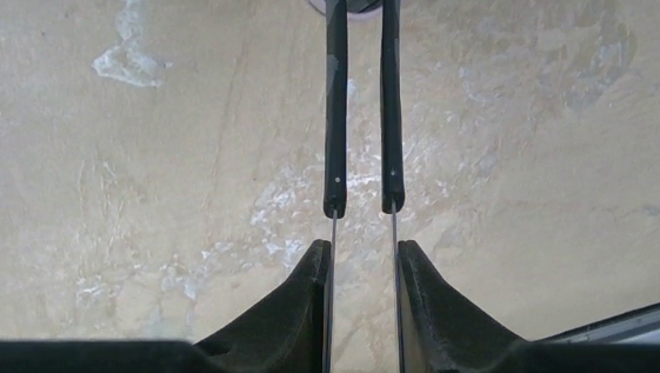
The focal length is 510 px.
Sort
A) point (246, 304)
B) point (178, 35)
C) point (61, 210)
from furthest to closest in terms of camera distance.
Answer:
1. point (246, 304)
2. point (61, 210)
3. point (178, 35)

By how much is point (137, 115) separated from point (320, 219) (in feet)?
0.378

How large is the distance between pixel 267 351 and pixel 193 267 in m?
0.247

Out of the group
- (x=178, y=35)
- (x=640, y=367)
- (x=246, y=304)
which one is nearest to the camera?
(x=640, y=367)

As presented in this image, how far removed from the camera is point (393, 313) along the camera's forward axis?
33.5cm

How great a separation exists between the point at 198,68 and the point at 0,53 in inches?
3.63

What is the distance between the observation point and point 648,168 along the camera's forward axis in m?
0.323

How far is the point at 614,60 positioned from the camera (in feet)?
0.973

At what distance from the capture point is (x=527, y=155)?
31.0 cm

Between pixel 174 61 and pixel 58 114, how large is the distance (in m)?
0.065

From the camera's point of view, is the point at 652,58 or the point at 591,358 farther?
the point at 652,58

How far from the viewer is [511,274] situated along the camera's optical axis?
336 mm

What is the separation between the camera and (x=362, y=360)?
0.345 m

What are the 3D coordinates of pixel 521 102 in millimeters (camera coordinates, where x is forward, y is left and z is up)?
(299, -115, 50)

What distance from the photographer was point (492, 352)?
0.069m

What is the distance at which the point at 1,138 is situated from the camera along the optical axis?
274mm

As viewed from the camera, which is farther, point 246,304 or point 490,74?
point 246,304

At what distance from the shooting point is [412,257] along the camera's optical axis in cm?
12.3

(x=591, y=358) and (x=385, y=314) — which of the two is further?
(x=385, y=314)

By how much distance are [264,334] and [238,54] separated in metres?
0.216

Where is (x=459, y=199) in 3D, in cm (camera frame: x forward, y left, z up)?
(31.4, -8.1, -0.8)

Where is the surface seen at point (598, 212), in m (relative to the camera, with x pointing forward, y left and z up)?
(0.329, -0.180, -0.017)

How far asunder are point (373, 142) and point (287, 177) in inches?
2.09
